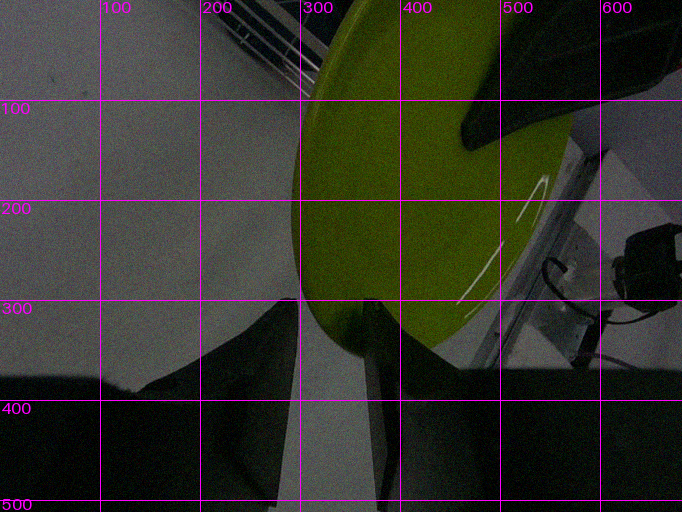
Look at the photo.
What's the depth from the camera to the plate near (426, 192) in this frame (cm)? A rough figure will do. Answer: Around 16 centimetres.
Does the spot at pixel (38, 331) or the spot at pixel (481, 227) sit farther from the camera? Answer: The more distant is the spot at pixel (38, 331).
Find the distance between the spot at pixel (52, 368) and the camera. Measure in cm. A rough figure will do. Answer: Somewhere near 32 centimetres.
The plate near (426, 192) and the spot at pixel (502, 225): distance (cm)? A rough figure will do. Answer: Roughly 6 centimetres.
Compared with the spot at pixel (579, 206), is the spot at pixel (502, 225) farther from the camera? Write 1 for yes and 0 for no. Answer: 0
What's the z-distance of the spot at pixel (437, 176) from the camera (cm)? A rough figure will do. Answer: I'd say 16 centimetres.
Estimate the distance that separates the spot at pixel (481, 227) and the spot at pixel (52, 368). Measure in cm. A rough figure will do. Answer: ~33 centimetres
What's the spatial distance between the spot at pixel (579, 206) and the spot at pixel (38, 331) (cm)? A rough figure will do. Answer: About 70 centimetres, straight-line.
